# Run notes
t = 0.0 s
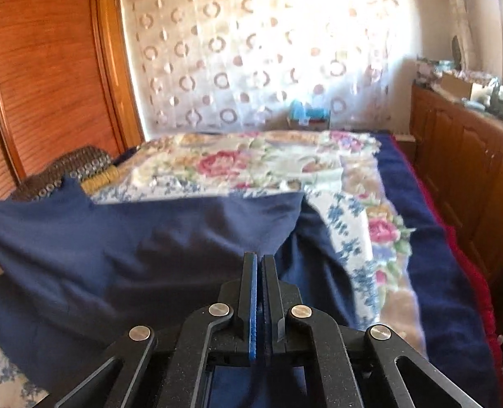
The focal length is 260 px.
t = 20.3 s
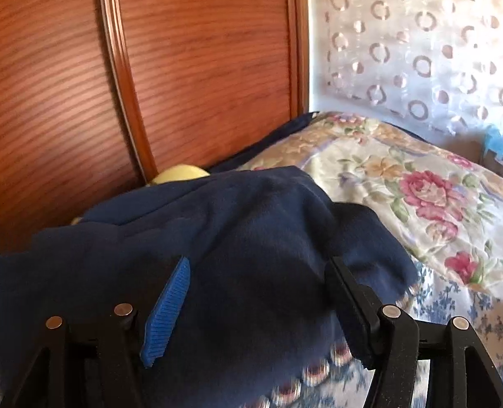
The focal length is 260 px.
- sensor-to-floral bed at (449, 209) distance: 0.6 meters
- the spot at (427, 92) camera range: 1.3 meters
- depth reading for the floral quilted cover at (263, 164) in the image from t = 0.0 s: 1.1 meters
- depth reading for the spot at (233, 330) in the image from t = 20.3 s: 0.1 meters
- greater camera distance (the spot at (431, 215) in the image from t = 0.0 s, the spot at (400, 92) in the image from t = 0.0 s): The spot at (400, 92) in the image from t = 0.0 s
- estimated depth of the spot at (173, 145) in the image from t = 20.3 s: 0.7 meters
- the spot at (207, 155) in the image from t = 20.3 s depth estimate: 0.8 meters
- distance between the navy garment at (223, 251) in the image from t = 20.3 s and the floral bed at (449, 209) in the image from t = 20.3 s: 0.8 meters
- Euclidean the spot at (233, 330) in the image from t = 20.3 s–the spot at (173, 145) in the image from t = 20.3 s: 0.7 meters
